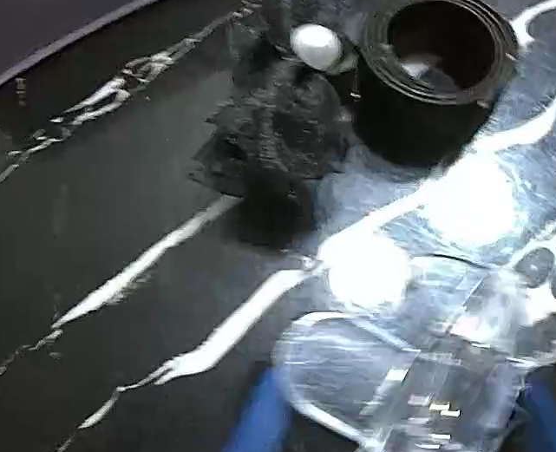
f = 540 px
the point at (449, 415) distance from lens: 10.5 cm.
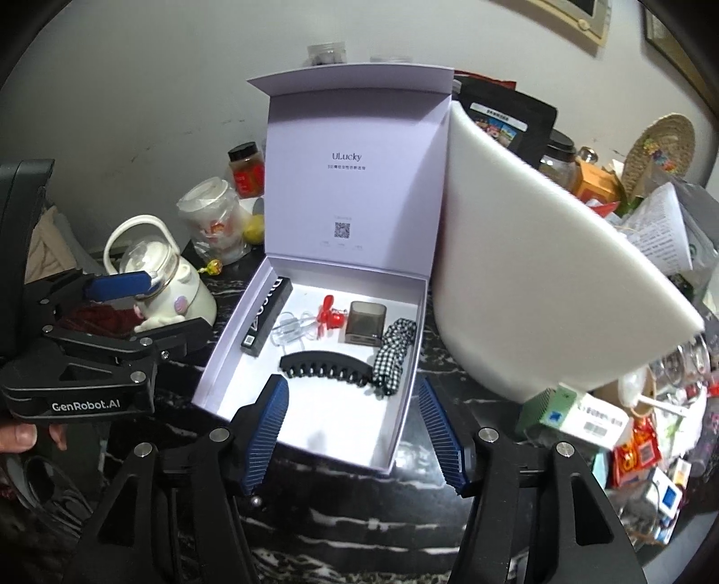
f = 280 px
the point at (292, 261) distance from lens: 36.6 cm.
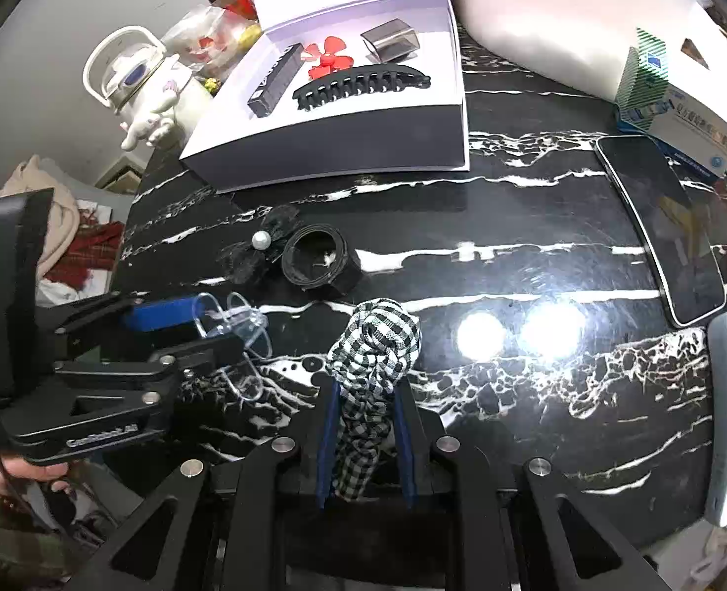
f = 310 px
the point at (193, 298) distance from lens: 18.5 cm.
